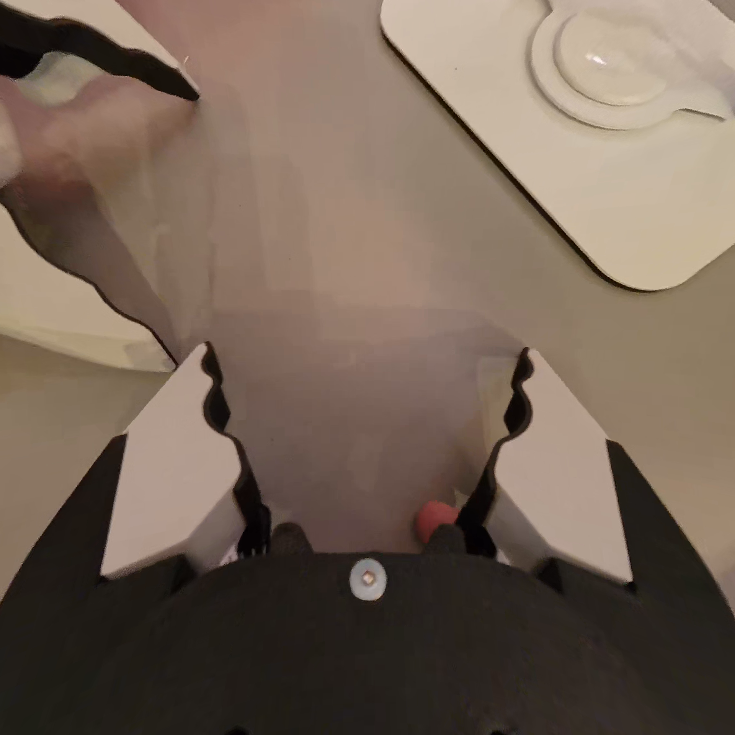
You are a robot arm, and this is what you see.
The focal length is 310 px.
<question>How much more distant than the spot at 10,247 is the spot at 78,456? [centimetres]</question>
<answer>About 4.2 centimetres</answer>
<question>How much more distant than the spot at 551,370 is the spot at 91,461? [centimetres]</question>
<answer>About 2.6 centimetres</answer>
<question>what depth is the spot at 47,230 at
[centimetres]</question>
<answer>About 15.4 centimetres</answer>
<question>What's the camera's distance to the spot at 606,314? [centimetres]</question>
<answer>About 14.8 centimetres</answer>
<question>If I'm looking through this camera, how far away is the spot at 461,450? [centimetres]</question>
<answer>About 13.6 centimetres</answer>
